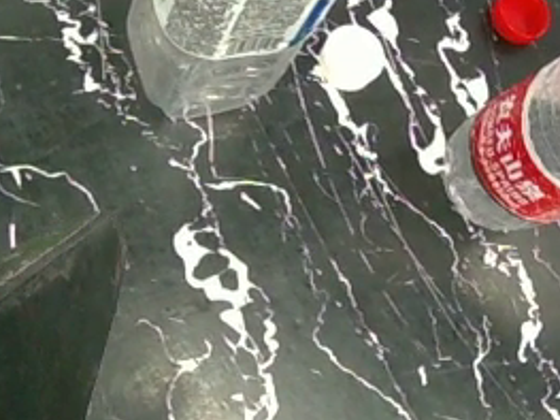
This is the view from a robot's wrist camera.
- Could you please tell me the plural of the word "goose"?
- It is "geese".
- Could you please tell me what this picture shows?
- It shows two clear plastic containers, one of them a bottle with a red label, along with a round white item and a small red cap on a dark, white-veined surface.
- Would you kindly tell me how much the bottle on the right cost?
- I'm sorry, but the bottle's price can't be told from this photo.
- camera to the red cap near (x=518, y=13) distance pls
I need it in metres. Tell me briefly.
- Its depth is about 0.453 m.
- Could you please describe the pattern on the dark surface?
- It has irregular white veins and streaks, much like marble.
